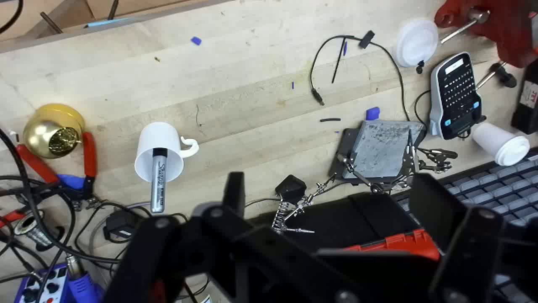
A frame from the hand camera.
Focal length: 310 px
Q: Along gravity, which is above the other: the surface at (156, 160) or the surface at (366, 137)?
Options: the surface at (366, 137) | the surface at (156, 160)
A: the surface at (156, 160)
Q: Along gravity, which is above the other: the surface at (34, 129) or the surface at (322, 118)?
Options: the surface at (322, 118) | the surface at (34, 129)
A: the surface at (34, 129)
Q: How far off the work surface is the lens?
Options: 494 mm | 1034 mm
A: 494 mm
